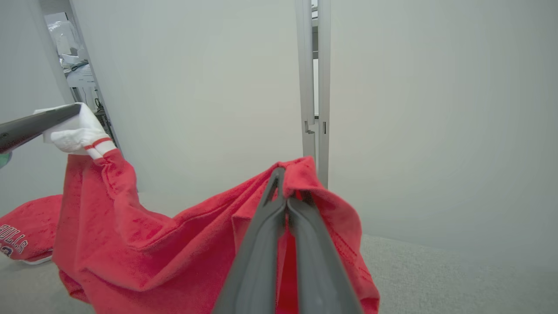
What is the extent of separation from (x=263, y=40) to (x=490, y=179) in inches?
25.99

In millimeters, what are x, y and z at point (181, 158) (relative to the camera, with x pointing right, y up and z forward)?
(-414, -11, 911)

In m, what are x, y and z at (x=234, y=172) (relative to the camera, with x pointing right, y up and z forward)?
(-0.169, -0.063, 0.816)

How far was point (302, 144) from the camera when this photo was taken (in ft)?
2.158

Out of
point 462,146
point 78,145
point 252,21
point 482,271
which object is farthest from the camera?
point 252,21

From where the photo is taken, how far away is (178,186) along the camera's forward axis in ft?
3.259

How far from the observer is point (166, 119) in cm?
86.2

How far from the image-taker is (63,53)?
35.65 inches

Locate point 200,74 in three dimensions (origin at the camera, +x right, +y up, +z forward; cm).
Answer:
(-26.2, 27.3, 71.8)

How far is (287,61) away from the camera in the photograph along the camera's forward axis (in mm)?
587

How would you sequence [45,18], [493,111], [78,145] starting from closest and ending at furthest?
[78,145] < [493,111] < [45,18]

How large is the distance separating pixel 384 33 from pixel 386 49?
0.035 meters

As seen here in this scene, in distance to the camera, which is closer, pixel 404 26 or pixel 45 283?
pixel 45 283

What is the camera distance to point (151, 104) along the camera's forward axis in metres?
0.866

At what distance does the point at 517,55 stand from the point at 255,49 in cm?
58.4

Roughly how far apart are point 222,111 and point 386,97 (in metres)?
0.502

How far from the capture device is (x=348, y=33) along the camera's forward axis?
0.506 m

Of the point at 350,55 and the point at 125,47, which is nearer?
the point at 350,55

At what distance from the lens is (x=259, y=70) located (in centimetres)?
62.9

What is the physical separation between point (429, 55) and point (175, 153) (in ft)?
3.004

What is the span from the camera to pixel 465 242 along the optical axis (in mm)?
561

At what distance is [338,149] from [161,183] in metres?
0.864

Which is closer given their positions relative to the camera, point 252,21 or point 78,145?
point 78,145
